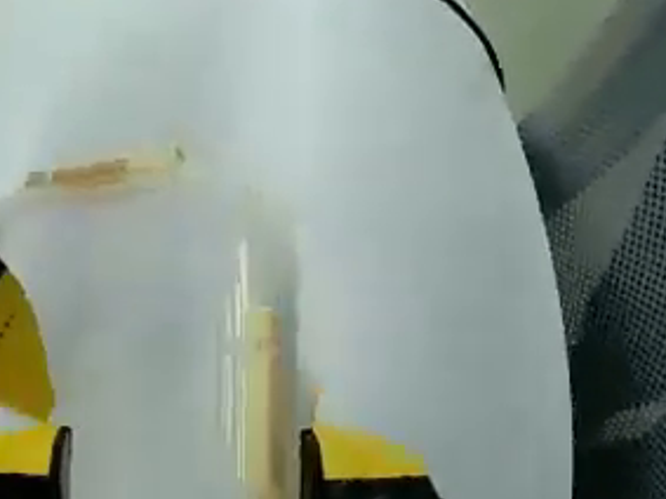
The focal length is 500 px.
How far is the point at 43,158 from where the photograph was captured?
0.256m

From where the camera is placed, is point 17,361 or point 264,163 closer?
point 17,361

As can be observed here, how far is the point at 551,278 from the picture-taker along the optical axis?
0.685 feet

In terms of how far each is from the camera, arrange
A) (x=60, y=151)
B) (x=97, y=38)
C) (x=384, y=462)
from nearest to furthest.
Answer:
(x=384, y=462) → (x=60, y=151) → (x=97, y=38)

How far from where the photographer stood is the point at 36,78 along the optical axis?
28.2 centimetres

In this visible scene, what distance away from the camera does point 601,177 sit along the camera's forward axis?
0.682 ft

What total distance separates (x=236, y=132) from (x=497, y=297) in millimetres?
151

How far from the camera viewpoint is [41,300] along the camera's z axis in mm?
223

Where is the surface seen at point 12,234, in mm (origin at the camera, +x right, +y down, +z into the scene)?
(-178, -6, 239)

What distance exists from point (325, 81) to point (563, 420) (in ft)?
0.662

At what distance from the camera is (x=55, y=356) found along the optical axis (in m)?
0.212

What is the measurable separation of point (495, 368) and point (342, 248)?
0.281 feet

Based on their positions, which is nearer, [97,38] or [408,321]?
[408,321]

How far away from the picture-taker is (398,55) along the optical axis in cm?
25.7

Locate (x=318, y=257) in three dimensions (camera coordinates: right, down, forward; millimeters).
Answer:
(-6, 4, 221)

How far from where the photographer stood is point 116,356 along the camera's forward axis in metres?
0.211

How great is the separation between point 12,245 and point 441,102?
0.245m
